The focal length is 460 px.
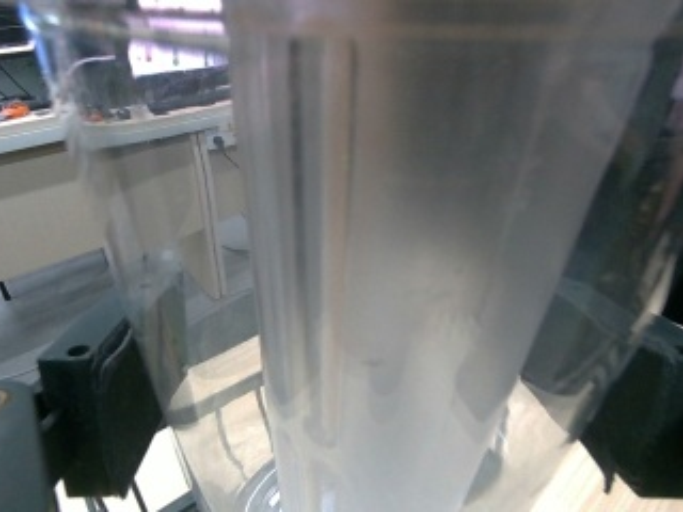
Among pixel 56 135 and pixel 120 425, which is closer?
pixel 120 425

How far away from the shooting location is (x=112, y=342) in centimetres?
7.0

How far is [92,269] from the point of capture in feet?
6.529

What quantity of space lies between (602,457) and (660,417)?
1.5 centimetres

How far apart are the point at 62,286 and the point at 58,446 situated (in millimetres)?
2124

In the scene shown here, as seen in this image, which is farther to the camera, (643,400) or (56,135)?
(56,135)

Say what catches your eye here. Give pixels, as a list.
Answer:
- clear container (440,265)

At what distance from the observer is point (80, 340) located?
0.069 m

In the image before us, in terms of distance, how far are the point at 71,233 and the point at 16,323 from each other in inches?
23.01

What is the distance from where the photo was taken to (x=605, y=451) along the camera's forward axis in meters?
0.081

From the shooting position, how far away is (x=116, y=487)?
71 millimetres

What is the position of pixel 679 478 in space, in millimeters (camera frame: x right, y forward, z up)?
(53, 75, -35)

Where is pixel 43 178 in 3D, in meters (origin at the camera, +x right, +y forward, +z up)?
(-0.822, 1.229, 0.215)

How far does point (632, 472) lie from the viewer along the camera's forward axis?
76 mm

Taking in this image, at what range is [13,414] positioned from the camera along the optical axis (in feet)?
0.186

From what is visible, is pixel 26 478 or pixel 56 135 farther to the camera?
pixel 56 135

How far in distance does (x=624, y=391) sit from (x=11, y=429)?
8.9 cm

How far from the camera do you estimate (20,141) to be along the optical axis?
114.9cm
